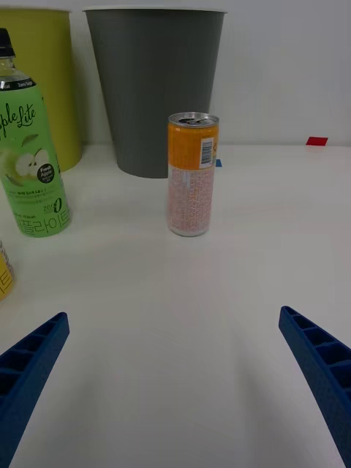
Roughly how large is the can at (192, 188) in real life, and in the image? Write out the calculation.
True span ~ 13.8 cm
Edges: (192, 235), (193, 112)
Span in the image = sqrt((193 - 192)**2 + (235 - 112)**2) = 123 px
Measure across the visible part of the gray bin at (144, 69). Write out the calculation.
True span ~ 22.6 cm
Edges: (148, 177), (155, 8)
Span in the image = sqrt((155 - 148)**2 + (177 - 8)**2) = 169 px
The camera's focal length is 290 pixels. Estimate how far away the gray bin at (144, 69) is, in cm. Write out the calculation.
Depth = focal length * true span / span in the image = 290 * 22.6 / 169 = 38.8 cm
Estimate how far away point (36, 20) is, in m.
0.358
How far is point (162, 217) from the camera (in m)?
0.385
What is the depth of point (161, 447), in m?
0.174
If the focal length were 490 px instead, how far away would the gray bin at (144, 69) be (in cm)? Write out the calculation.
Depth = focal length * true span / span in the image = 490 * 22.6 / 169 = 65.5 cm
